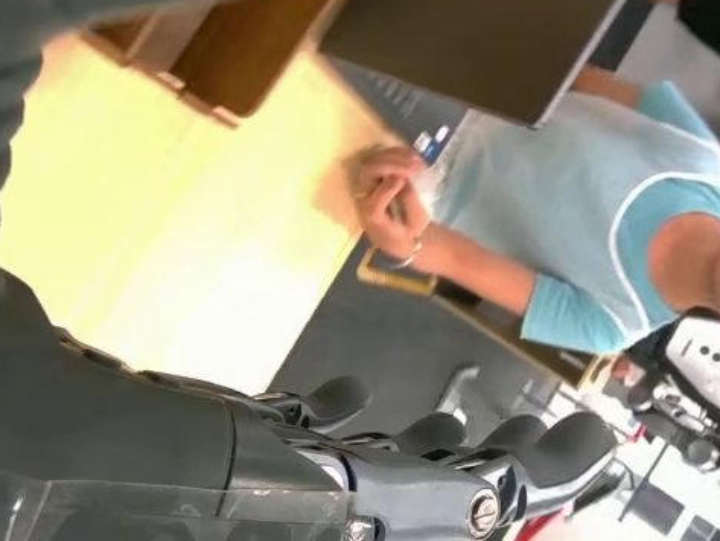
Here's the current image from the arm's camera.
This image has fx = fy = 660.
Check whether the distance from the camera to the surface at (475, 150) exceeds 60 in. No
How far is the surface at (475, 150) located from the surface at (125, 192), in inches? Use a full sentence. The actual distance between the surface at (475, 150) and the surface at (125, 192) is close to 27.4 in.
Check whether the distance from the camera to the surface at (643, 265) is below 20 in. No
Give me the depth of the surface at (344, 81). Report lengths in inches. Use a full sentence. The camera is separated from the surface at (344, 81) by 22.1 in.
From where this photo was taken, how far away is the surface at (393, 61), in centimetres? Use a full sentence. The surface at (393, 61) has a depth from the camera of 42.9 cm.
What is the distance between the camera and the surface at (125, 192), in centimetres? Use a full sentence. From the lens, the surface at (125, 192) is about 46.2 cm away.
